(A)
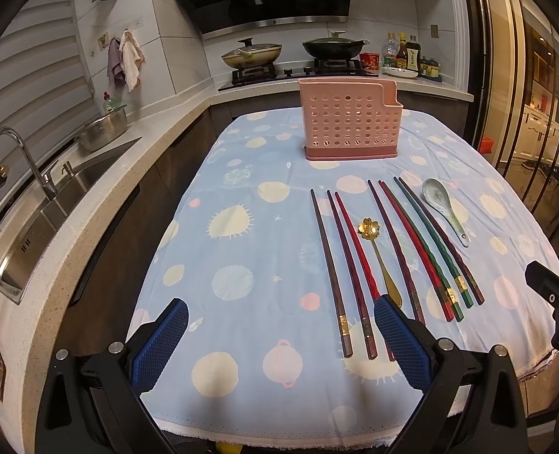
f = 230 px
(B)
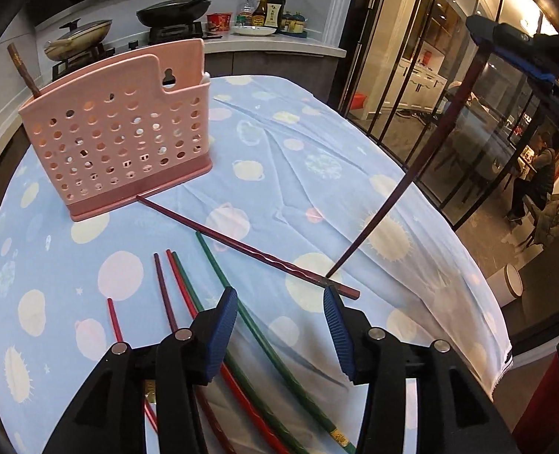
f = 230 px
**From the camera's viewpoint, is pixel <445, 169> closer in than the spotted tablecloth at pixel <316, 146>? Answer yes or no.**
no

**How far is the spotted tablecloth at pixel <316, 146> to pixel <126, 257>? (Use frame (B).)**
0.275 m

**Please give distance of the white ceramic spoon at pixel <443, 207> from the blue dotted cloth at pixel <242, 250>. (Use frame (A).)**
0.294 m

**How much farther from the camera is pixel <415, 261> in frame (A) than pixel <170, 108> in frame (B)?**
0.062 m

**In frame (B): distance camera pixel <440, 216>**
0.279 m

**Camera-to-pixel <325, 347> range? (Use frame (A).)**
0.185 m

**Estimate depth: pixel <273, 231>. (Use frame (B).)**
0.211 m

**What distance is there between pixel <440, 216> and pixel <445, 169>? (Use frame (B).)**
2.203 m

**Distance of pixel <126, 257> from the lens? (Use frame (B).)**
0.169 m

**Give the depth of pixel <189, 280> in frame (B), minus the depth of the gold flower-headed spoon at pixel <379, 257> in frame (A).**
-0.069 m

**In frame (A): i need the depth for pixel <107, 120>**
0.624 m

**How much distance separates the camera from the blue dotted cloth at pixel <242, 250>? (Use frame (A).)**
0.274 m

